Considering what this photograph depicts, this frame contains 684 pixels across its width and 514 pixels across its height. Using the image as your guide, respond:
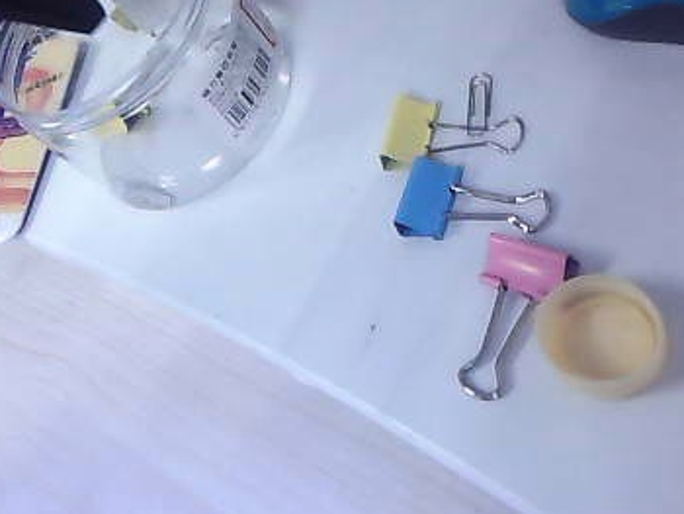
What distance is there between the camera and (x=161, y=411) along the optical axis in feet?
1.286

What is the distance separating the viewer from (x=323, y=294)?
1.005 ft

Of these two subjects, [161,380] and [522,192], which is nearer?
[522,192]

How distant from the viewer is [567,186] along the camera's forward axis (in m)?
0.282

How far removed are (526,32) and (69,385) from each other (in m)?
0.265

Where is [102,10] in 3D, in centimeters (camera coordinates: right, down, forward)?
(-9.2, -9.4, 33.2)

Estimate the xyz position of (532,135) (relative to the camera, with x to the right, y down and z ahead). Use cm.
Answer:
(6.3, -4.0, 29.5)

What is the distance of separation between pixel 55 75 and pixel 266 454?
211mm

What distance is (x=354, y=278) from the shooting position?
11.95 inches

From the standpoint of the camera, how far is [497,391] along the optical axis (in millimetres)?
262

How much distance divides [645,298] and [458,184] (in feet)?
0.250

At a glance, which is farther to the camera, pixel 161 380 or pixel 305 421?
pixel 161 380

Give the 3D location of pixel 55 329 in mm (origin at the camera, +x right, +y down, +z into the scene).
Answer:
(-144, 36, 444)

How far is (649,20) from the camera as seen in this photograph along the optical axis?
0.903 feet

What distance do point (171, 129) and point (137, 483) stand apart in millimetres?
158

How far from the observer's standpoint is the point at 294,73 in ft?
1.184

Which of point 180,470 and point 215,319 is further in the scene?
point 180,470

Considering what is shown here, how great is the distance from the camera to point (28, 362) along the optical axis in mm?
442

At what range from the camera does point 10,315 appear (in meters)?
0.463

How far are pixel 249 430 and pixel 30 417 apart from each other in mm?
126

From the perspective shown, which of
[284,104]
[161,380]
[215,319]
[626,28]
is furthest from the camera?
[161,380]

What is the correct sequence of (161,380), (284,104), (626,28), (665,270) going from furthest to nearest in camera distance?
(161,380), (284,104), (626,28), (665,270)

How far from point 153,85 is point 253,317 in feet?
0.290
